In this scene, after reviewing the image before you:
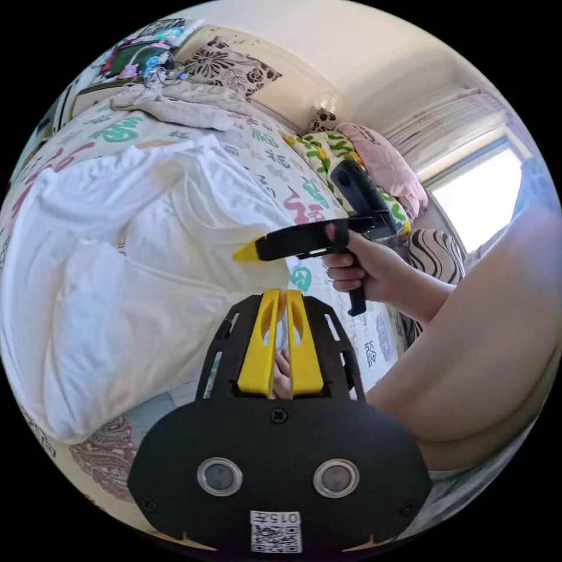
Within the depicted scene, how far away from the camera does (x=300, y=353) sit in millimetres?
74

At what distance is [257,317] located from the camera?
0.095 m

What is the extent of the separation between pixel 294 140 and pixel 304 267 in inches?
31.78

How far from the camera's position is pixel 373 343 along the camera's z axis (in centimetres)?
39.6

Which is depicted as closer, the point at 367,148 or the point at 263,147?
the point at 263,147

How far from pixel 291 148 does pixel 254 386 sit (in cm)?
95.9

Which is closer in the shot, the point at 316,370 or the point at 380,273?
the point at 316,370

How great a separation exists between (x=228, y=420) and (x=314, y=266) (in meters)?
0.314

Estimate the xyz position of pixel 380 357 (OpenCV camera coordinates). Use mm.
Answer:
(280, 206, 401)

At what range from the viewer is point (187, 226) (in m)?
0.193

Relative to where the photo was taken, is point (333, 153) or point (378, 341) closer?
point (378, 341)

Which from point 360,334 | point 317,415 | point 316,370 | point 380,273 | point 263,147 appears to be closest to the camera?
point 317,415

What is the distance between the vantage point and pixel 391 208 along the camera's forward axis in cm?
66.5

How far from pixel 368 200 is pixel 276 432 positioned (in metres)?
0.225

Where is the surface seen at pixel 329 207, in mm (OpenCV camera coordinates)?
(172, -299, 571)

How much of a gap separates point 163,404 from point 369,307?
1.642ft

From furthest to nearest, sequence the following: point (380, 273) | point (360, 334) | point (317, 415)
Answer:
point (360, 334) > point (380, 273) > point (317, 415)

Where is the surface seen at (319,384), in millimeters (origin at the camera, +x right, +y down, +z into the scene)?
(15, 41, 61)

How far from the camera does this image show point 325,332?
0.085 meters

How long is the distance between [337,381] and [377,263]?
0.459 feet

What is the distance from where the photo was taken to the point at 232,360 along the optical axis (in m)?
0.069

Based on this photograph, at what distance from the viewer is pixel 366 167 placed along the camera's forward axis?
0.742 meters

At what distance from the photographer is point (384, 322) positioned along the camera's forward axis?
1.633 feet
